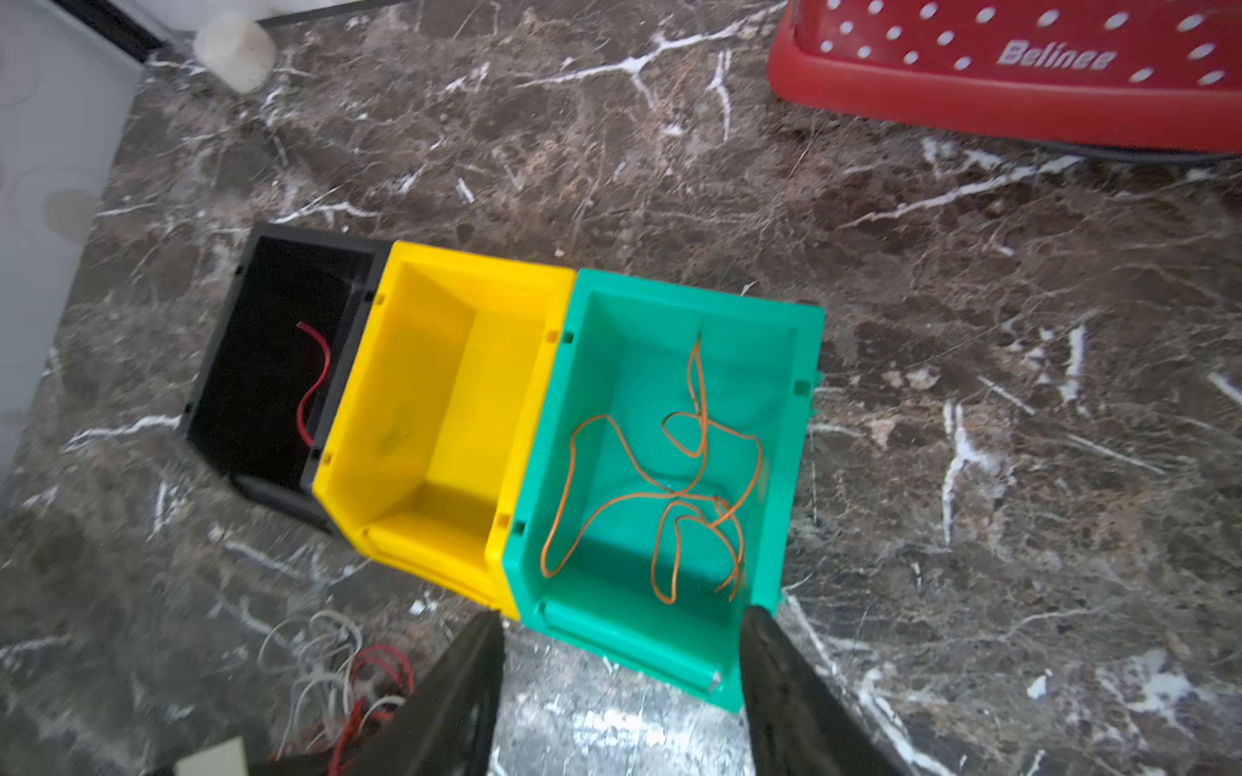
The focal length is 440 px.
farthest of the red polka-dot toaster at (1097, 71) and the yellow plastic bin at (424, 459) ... the yellow plastic bin
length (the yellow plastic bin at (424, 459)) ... 7.2 in
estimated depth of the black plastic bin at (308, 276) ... 12.9 in
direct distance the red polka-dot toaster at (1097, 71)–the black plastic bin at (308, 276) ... 19.0 in
